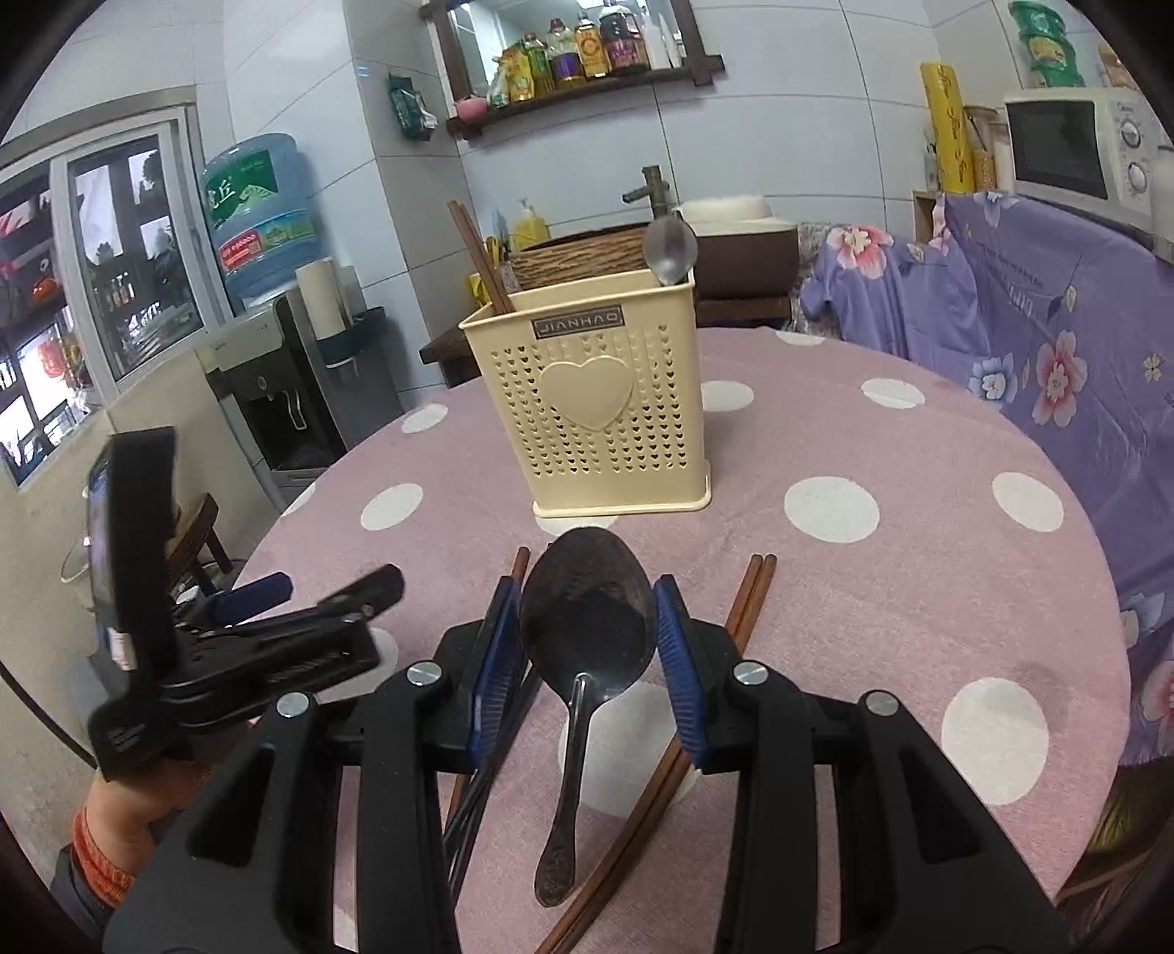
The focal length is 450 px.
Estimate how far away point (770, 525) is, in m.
0.277
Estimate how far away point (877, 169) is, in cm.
81.7
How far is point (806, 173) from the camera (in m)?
0.897
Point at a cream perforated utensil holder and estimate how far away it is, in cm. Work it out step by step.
Position in the image: (593, 376)
Edges: (495, 404), (699, 387)
Size in pixels = √((699 - 495)² + (404 - 387)²) = 205 px
Actual size ≈ 13.0 cm
Depth = focal length · actual size / size in pixels = 450 · 13.0 / 205 = 28.5 cm
